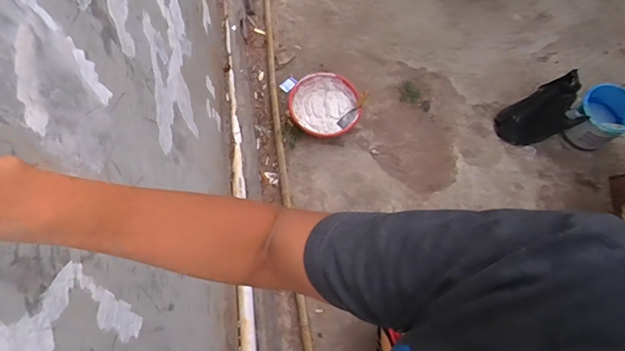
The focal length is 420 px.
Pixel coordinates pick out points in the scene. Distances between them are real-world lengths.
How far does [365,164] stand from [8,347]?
1294mm

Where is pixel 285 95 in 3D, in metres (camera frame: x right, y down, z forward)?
(-0.102, -0.307, 1.630)

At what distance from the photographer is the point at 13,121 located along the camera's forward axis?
1.278 feet

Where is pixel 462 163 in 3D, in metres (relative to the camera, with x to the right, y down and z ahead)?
(0.558, -0.047, 1.584)

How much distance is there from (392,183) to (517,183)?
46.9cm

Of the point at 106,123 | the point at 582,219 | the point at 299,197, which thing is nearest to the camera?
the point at 582,219

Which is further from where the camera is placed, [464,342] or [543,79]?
[543,79]

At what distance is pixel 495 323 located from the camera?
22.5cm

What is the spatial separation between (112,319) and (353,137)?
1176 mm

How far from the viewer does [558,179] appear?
159.6cm

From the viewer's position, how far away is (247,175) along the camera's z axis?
58.77 inches

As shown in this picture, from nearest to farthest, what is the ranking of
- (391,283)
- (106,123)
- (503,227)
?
(503,227) < (391,283) < (106,123)

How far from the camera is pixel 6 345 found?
348mm

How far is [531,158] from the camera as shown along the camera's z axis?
1.610m

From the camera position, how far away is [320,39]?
67.58 inches

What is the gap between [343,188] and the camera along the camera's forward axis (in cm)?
151.7

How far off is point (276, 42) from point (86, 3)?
1.230 meters

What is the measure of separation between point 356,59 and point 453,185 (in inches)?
25.13

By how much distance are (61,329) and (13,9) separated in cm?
31.6

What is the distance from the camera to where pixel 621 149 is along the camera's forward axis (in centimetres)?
163.7

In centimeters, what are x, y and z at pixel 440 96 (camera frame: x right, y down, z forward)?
(49.9, -30.7, 165.4)

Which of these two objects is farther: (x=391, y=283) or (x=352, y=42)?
(x=352, y=42)

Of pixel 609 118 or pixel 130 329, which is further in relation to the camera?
pixel 609 118
